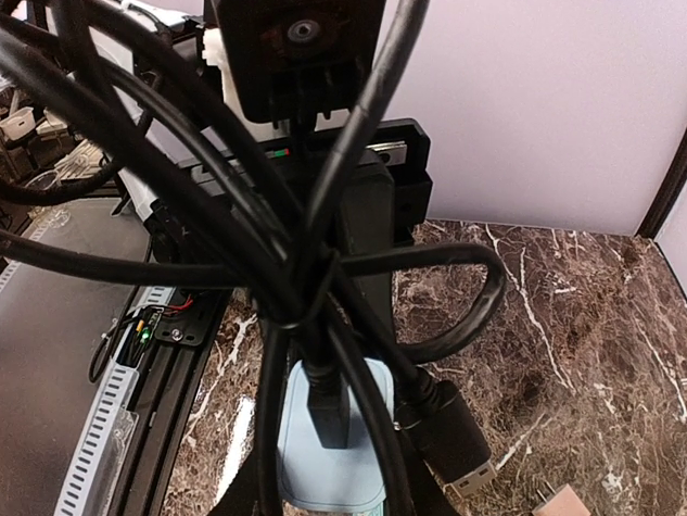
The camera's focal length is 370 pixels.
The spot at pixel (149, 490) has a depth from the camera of 28.8 centimeters.
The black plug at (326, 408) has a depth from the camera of 6.7 centimeters.
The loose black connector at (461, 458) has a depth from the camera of 7.0 centimeters.
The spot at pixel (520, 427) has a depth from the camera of 33.2 centimeters.
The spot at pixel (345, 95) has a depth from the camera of 9.0 centimeters.
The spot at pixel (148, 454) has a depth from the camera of 31.5 centimeters.
